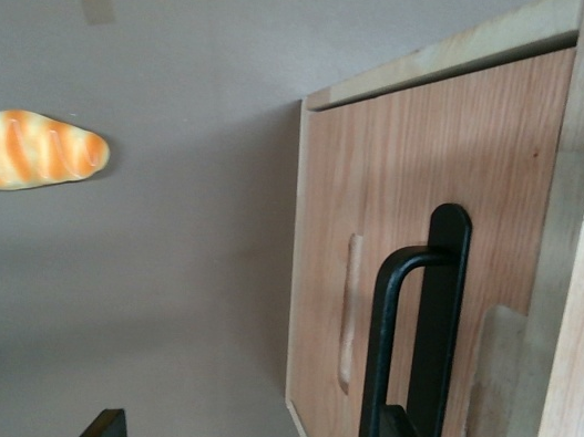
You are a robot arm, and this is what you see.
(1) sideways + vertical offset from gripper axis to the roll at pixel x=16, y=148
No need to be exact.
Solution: It's 20 cm to the left and 11 cm up.
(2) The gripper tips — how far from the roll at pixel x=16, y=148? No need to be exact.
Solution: Something like 30 cm.
